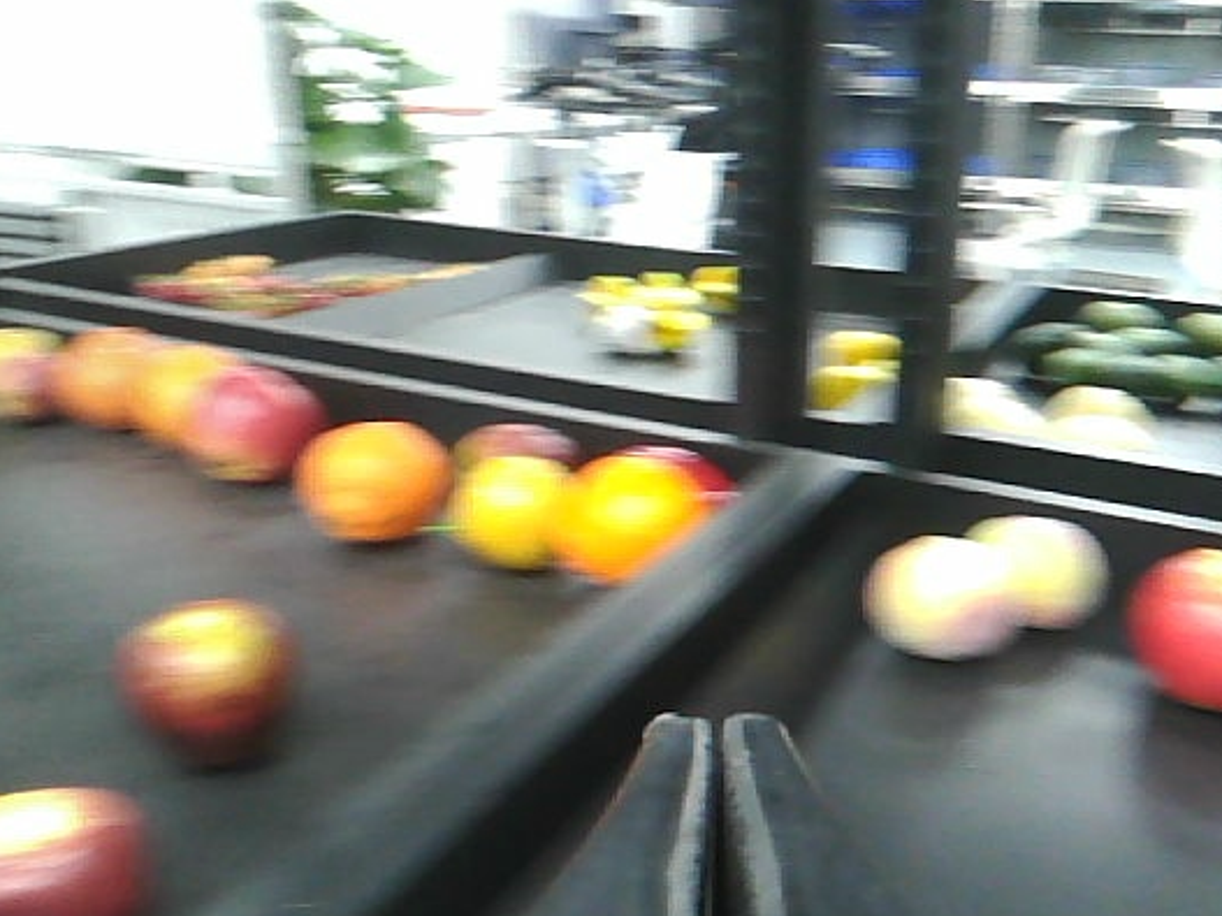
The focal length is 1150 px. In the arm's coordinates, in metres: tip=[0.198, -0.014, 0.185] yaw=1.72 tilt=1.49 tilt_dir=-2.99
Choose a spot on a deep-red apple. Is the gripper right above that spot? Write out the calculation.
Deep-red apple: at (61, 852)
Going straight down, the gripper lands: below the picture
Error right in the picture ~ -0.227 m
Error up in the picture ~ 0.241 m
Picture right, in the arm's axes = (cos(yaw), sin(yaw)) = (cos(1.72), sin(1.72)) = (-0.149, 0.989)
Picture up, in the arm's axes = (-sin(yaw), cos(yaw)) = (-0.989, -0.149)
Move = error right * picture right + error up * picture up = -0.227 * (-0.149, 0.989) + 0.241 * (-0.989, -0.149) = (-0.205, -0.260) m
Target = tip + move = (0.198, -0.014) + (-0.205, -0.260) = (-0.007, -0.274) m
Length of the move = sqrt((-0.205)**2 + (-0.260)**2) = 0.331 m
Lined up (within 0.02 m)? 0.331 >= 0.02, so no
